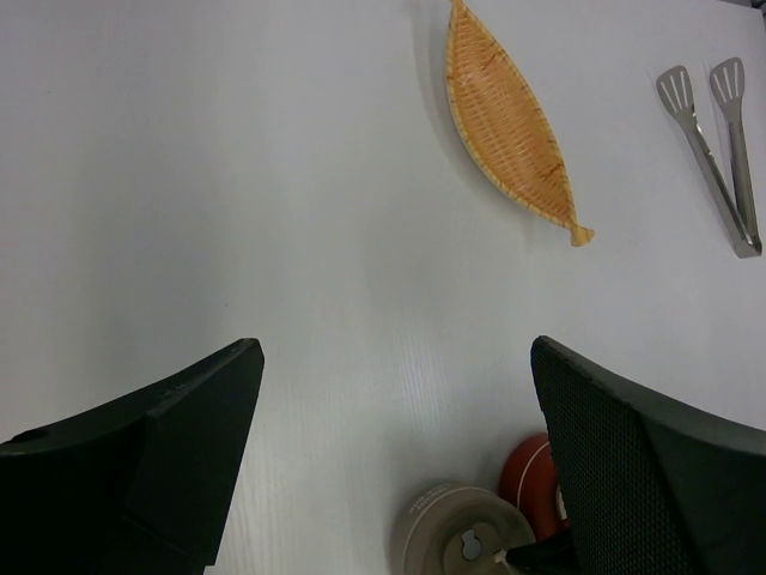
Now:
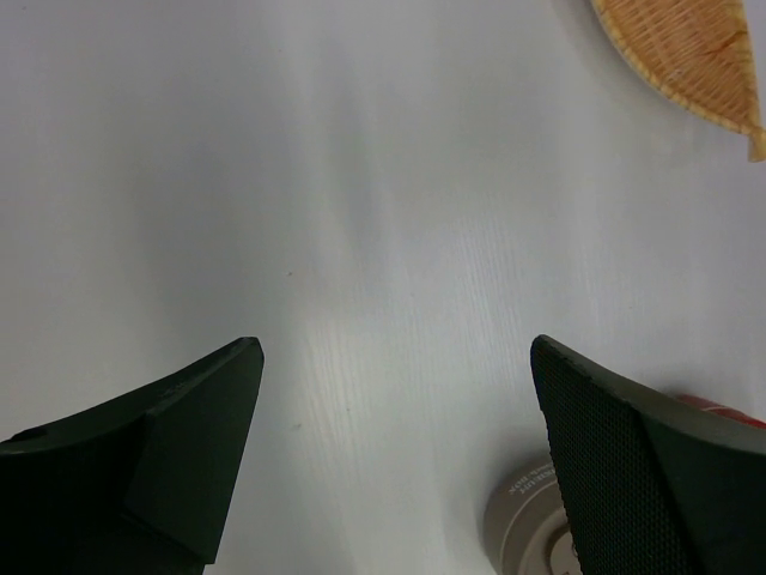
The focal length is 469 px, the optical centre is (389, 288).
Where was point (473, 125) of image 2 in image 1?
[377, 207]
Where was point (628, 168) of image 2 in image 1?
[494, 249]
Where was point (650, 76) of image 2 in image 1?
[501, 184]
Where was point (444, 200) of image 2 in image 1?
[353, 259]
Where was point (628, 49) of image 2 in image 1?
[486, 166]
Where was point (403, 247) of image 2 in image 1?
[320, 291]
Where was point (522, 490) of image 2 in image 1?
[414, 510]
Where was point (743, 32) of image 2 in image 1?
[561, 165]
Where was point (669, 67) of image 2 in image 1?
[518, 183]
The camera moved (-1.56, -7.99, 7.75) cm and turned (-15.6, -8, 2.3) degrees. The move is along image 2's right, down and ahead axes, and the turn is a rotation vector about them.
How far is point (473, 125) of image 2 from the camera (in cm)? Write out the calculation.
Match in image 1: (377, 207)
Lens distortion: small
Without the rotation = (377, 207) rotated by (15.6, 8, -2.3) degrees = (439, 63)
Parallax in y = 63 − 125 = -62 px
Pixels from centre = 63 − 288 = -225 px
Depth = (focal length × move down − pixels from centre × move ahead) / parallax = (469 × (-7.99) − (-225) × 7.75) / (-62) = (-3747.31 − (-1743.75)) / (-62) = -2003.56 / (-62) = 32.3 cm
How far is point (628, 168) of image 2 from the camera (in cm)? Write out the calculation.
Match in image 1: (494, 249)
Lens distortion: small
Without the rotation = (494, 249) rotated by (15.6, 8, -2.3) degrees = (571, 103)
Parallax in y = 103 − 168 = -65 px
Pixels from centre = 103 − 288 = -185 px
Depth = (focal length × move down − pixels from centre × move ahead) / parallax = (469 × (-7.99) − (-185) × 7.75) / (-65) = (-3747.31 − (-1433.75)) / (-65) = -2313.56 / (-65) = 35.6 cm
